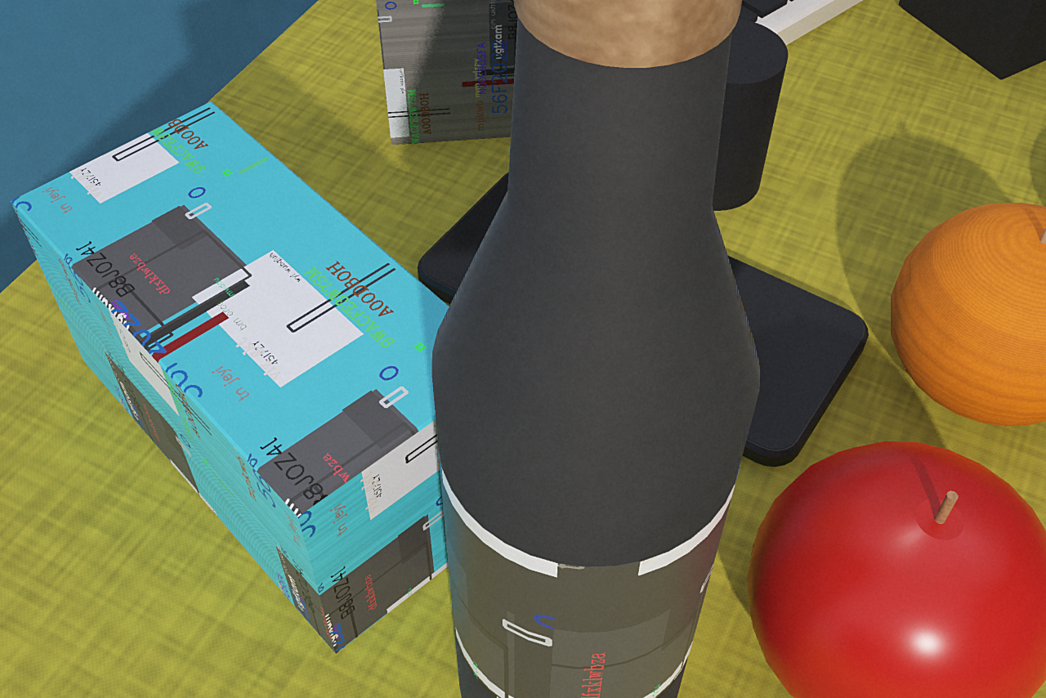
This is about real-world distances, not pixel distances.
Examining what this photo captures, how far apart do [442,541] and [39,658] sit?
116 mm

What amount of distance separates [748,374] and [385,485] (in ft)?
0.377

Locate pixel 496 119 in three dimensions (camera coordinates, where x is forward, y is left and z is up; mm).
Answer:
(453, 10, 90)

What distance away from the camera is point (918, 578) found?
0.261 m

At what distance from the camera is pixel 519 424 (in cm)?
19.0

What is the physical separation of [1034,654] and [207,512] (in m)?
0.230

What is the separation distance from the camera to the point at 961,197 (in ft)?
1.447

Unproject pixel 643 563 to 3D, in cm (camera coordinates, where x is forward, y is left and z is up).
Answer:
(21.2, -2.2, -3.9)

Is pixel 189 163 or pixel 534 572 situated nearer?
pixel 534 572

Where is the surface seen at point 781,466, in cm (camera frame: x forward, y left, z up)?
(36.2, -8.1, -3.7)

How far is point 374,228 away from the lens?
0.428m

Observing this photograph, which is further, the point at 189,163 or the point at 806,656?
the point at 189,163

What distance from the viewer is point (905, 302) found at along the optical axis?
354mm

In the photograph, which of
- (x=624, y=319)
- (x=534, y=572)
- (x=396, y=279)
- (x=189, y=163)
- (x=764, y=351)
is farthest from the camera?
(x=764, y=351)

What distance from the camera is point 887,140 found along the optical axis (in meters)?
0.462

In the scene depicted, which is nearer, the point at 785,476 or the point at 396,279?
the point at 396,279

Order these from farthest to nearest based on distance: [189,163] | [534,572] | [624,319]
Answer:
[189,163] → [534,572] → [624,319]

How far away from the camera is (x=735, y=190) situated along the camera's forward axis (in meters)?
0.429

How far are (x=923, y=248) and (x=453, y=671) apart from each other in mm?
190

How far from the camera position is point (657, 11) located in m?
0.138

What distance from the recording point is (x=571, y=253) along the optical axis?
6.68 inches

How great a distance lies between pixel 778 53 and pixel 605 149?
26.9cm

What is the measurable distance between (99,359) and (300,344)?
9.8 cm
